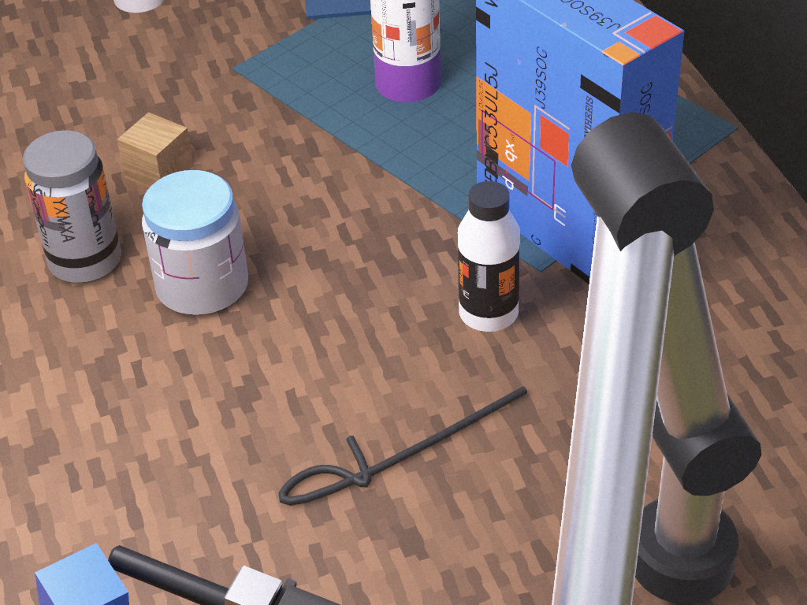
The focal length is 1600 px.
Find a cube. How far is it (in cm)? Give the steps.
Pixel: (154, 150)
Edge pixels: (121, 155), (189, 142)
Size in pixels = sqrt((189 - 121)**2 + (155 - 142)**2) = 69 px
Actual size ~ 5.9 cm
Distance from the camera = focal length * actual size / size in pixels = 1600 * 5.9 / 69 = 136.8 cm
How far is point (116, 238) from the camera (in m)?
1.290
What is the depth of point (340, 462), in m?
1.153
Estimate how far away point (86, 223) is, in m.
1.247
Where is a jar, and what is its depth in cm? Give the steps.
Pixel: (72, 206)
Edge pixels: (53, 131), (90, 280)
Size in pixels = sqrt((90 - 53)**2 + (280 - 131)**2) = 154 px
Actual size ~ 12.4 cm
Distance from the camera = focal length * actual size / size in pixels = 1600 * 12.4 / 154 = 128.8 cm
